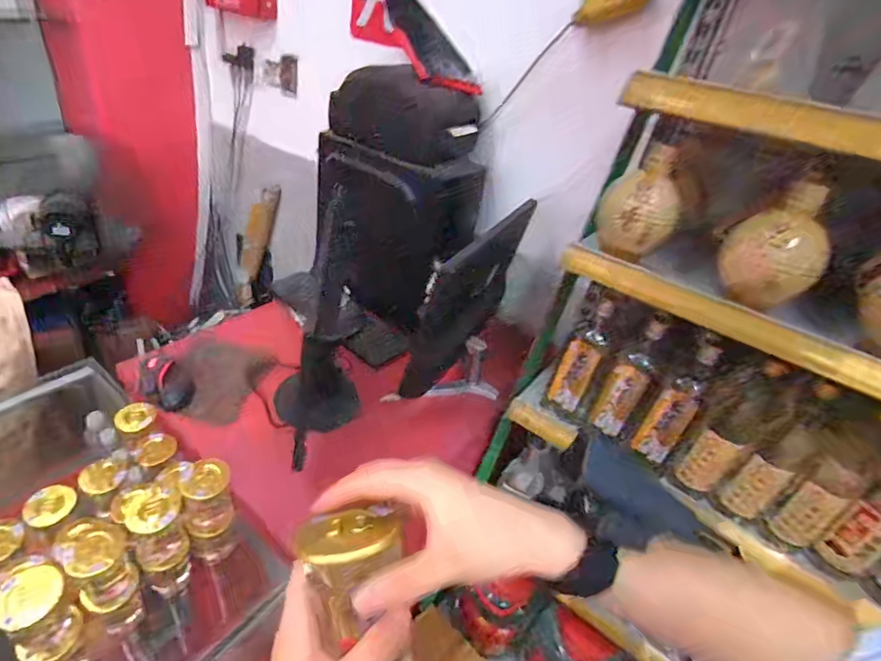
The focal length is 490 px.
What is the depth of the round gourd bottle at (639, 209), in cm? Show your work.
Edges: (596, 232), (677, 159)
Real size ≈ 16.1 cm
Size in pixels = √((677 - 596)² + (232 - 159)²) = 109 px
Depth = focal length · real size / size in pixels = 490 · 16.1 / 109 = 72.4 cm
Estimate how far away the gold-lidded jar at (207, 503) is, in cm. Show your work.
Edges: (202, 459), (211, 538)
Real size ≈ 10.9 cm
Size in pixels = √((211 - 202)² + (538 - 459)²) = 80 px
Depth = focal length · real size / size in pixels = 490 · 10.9 / 80 = 66.8 cm
